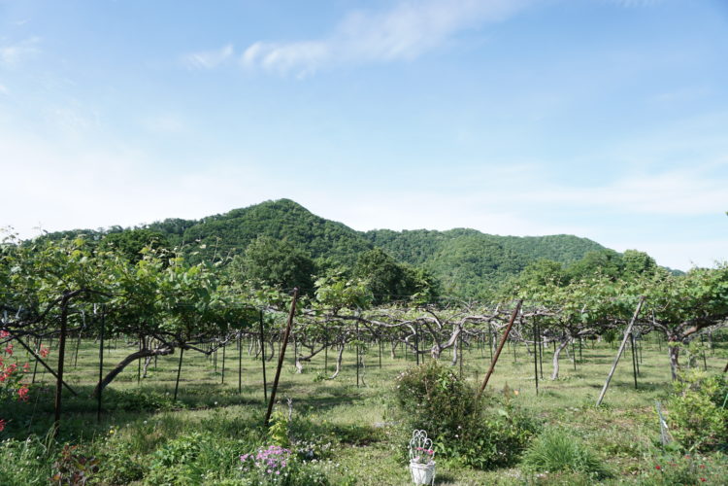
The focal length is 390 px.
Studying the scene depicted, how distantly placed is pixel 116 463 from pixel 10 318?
4.78m

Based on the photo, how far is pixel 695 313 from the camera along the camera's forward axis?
11797 millimetres

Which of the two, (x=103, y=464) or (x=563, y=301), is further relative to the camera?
(x=563, y=301)

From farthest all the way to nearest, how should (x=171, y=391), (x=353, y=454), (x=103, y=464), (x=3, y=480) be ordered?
(x=171, y=391)
(x=353, y=454)
(x=103, y=464)
(x=3, y=480)

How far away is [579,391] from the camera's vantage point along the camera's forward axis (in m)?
13.0

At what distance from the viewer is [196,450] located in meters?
5.85

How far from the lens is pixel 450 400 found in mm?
6898

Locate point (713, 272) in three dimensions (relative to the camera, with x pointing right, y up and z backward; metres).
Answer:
(9.72, -0.82, -10.74)

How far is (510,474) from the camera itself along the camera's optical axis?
5934 mm

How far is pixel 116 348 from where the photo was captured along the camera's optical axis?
28.5m

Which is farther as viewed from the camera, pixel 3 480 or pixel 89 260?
pixel 89 260

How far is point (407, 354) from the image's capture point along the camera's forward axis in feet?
94.7

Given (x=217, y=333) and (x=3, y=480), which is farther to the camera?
(x=217, y=333)

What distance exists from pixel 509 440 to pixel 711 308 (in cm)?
848

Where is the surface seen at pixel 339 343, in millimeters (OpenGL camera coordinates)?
(-1113, -4519, -17391)

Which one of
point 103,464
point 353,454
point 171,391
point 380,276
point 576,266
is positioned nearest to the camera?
point 103,464

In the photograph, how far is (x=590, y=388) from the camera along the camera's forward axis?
44.7ft

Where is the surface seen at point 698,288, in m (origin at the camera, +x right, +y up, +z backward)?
(9.08, -1.23, -10.49)

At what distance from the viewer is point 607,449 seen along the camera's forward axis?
6.68m

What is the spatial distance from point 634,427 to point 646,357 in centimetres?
2298

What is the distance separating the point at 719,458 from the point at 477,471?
3514mm

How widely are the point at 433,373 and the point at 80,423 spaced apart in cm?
659

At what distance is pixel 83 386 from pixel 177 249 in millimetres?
7852
